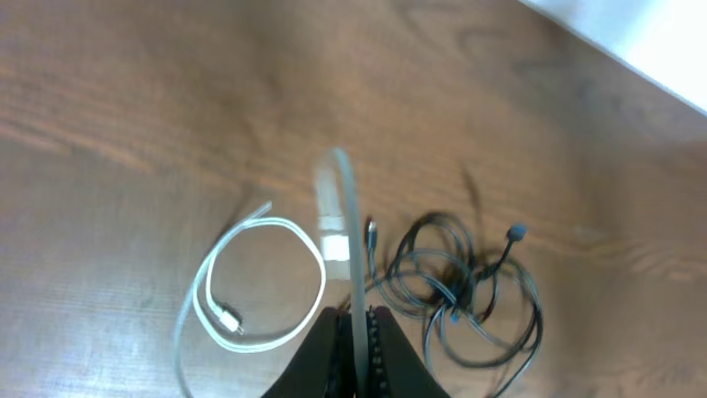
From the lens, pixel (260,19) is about 34.5 cm away.
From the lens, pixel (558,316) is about 50.8 cm away.
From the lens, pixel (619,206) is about 58.6 cm away.
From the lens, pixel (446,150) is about 43.5 cm away.
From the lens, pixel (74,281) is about 27.3 cm away.
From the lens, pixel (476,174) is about 45.5 cm away.
